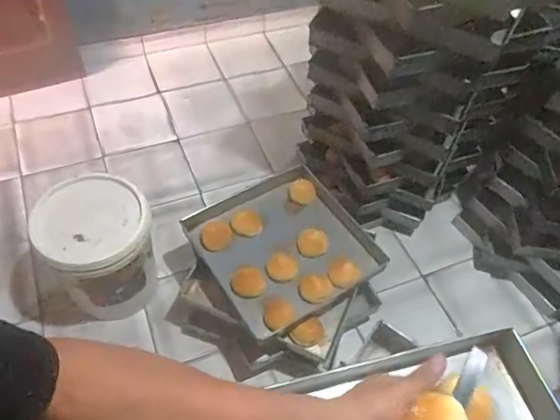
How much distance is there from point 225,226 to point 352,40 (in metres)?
0.671

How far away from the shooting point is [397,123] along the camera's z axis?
4.611 feet

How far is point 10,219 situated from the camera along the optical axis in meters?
1.824

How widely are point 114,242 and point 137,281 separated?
6.39 inches

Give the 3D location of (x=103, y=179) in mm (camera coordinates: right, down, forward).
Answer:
(-512, -87, 1422)

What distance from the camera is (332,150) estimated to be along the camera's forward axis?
5.418 ft

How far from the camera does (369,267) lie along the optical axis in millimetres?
1489

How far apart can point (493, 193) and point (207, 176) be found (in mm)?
1087

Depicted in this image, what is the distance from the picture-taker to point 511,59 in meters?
1.319

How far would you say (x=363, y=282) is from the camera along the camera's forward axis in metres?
1.499

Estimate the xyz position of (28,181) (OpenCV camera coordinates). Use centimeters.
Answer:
(-97.0, -10.8, 189.2)

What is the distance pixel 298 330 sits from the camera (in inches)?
55.49

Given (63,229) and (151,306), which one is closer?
(63,229)

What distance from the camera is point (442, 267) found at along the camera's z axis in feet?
5.923

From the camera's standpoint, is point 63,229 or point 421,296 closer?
point 63,229

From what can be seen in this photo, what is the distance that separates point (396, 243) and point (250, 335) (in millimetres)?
682

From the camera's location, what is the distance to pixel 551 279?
1.650 metres

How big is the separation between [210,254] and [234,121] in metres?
1.033

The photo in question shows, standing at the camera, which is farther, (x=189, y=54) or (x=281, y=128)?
(x=189, y=54)

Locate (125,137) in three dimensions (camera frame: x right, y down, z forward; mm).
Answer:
(-649, -306, 2071)

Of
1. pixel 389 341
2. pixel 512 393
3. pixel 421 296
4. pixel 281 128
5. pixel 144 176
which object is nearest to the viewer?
pixel 512 393

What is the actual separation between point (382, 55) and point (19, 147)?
1.492 meters

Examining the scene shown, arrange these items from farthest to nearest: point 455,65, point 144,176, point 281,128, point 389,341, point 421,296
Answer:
point 281,128
point 144,176
point 421,296
point 455,65
point 389,341
